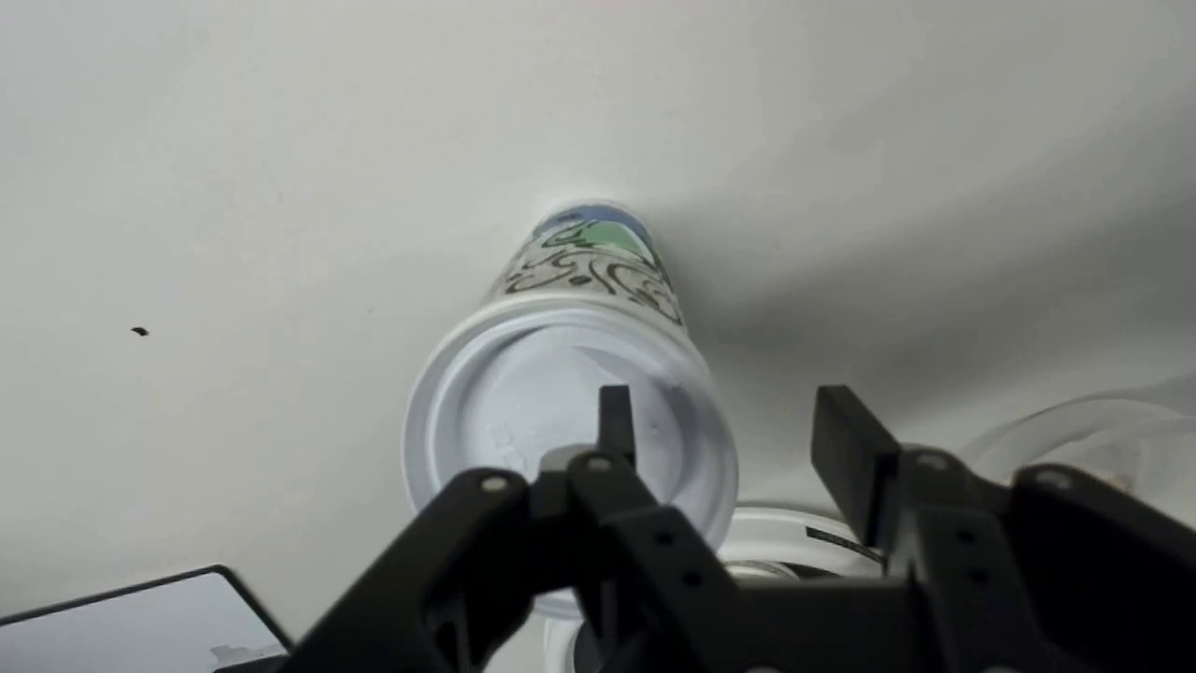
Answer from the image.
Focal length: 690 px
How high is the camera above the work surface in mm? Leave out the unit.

275

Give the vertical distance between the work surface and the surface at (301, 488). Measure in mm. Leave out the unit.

0

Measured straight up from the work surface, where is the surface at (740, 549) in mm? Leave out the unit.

28

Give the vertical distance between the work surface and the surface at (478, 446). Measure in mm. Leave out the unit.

128

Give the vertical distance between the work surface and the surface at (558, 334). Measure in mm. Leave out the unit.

124

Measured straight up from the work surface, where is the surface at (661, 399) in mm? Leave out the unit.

129

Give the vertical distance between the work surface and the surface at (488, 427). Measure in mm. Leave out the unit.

127

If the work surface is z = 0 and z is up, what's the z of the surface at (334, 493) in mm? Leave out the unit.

0

